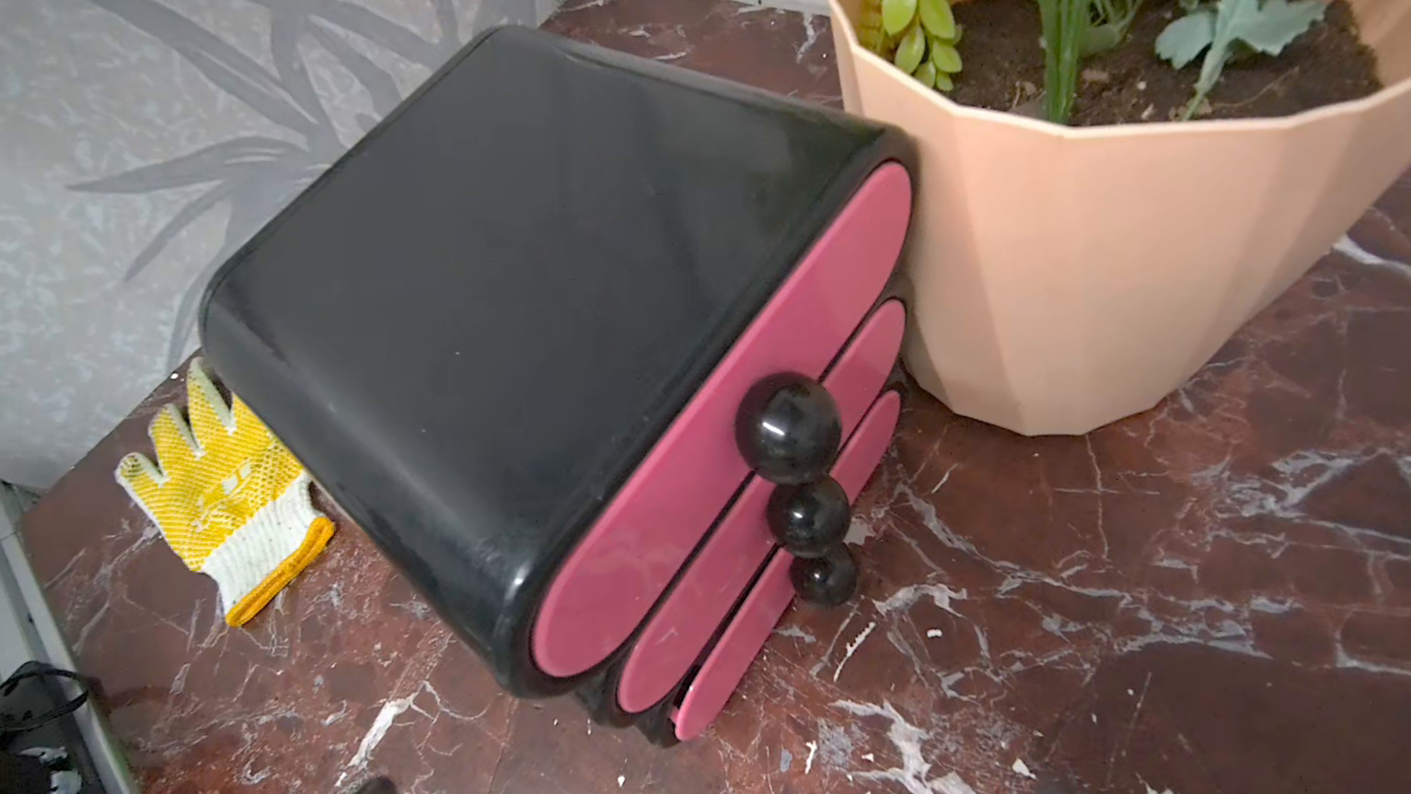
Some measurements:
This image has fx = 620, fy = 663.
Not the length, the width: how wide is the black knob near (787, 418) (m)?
0.030 m
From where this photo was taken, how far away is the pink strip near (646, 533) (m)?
0.170 m
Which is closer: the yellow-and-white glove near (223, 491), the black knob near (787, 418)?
the black knob
